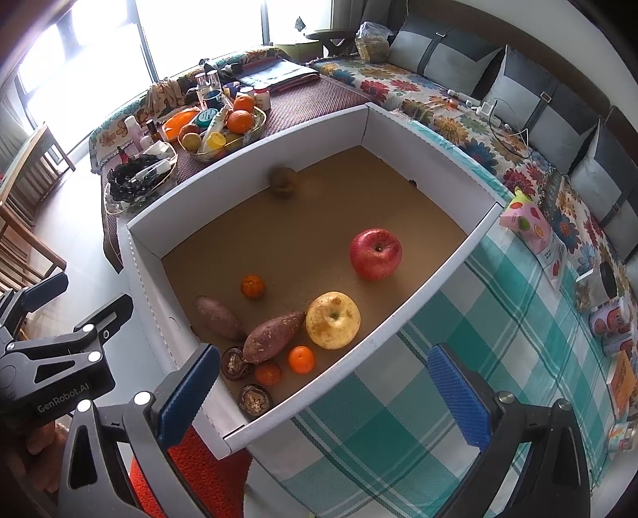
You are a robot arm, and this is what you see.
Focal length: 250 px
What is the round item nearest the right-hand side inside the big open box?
A red apple
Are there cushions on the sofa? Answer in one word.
Yes
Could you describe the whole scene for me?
A large open white box with a brown base holds apples, small orange fruits and a few darker pieces of produce, with a black gripper reaching in from below. Around it are a teal checked cloth, a floral-covered sofa with grey cushions, and a table with baskets and other items. Bright light comes in through large windows at the back.
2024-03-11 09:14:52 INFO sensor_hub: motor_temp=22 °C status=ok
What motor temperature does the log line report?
The log line reports a motor temperature of 22 °C.
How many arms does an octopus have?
An octopus has eight arms.
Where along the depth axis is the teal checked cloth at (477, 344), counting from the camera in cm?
30.8 centimetres.
